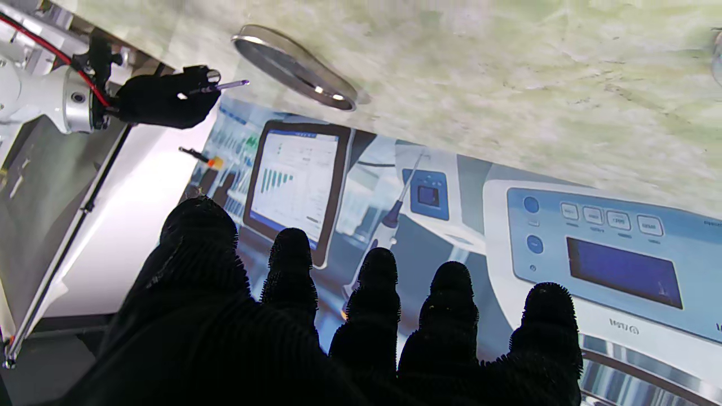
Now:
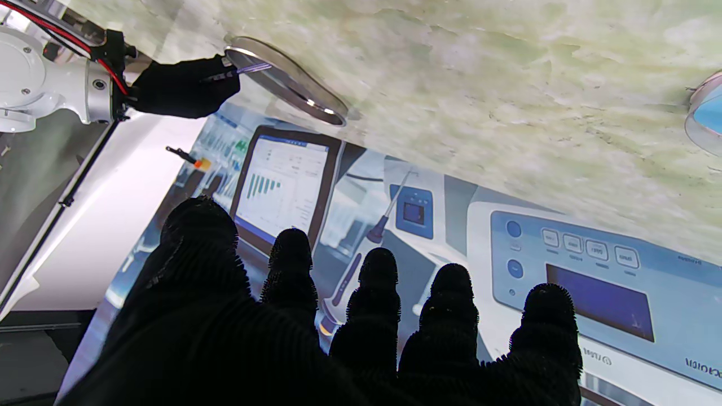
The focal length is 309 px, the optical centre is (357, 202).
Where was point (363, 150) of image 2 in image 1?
[373, 136]
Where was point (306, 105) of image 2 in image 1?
[314, 92]
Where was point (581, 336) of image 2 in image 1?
[605, 307]
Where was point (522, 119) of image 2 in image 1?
[538, 83]
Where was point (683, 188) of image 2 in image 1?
[709, 142]
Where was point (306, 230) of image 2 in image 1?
[321, 220]
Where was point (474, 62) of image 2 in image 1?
[486, 25]
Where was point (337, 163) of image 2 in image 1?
[347, 152]
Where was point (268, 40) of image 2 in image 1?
[274, 25]
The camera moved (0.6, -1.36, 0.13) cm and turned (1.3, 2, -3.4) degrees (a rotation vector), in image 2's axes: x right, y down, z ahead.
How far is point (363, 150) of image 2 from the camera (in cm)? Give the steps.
Same point in image 1: (373, 136)
Lens distortion: small
With the camera's turn undone = (373, 136) rotated by (-1.3, -2, 3.4) degrees = (366, 144)
Parallax in y = 144 - 150 = -6 px, too small to triangulate
Estimated depth: about 76.9 cm
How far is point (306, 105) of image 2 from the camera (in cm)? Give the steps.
Same point in image 1: (314, 92)
Lens distortion: small
With the camera's turn undone = (314, 92) rotated by (-1.3, -2, 3.4) degrees = (310, 97)
Parallax in y = 97 - 105 = -8 px, too small to triangulate
Estimated depth: about 50.7 cm
